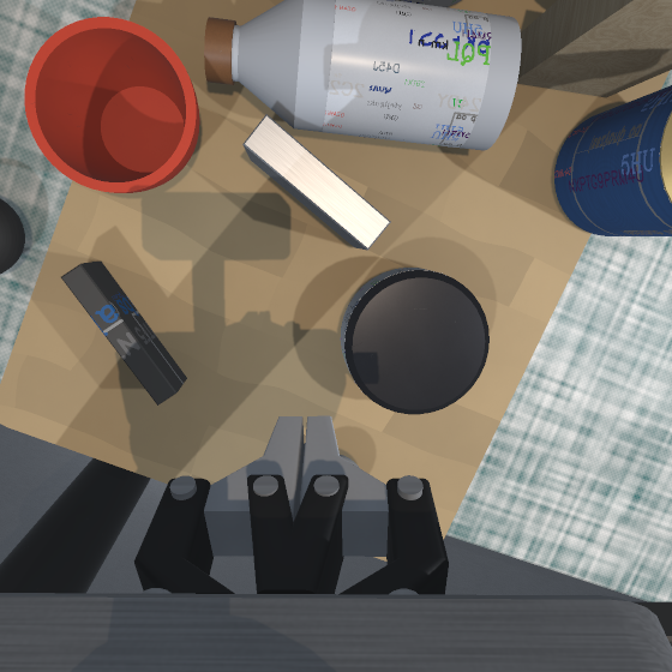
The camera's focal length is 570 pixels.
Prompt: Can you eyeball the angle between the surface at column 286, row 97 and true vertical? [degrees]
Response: 32

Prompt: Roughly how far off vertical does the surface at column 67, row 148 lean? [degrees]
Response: 7

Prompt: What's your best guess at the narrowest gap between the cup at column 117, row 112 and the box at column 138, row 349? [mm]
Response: 43

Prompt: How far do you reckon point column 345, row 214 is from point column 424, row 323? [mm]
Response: 81

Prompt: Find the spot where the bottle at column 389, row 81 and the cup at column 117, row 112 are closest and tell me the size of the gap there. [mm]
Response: 9

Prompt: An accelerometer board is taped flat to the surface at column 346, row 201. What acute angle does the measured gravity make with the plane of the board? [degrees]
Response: 90

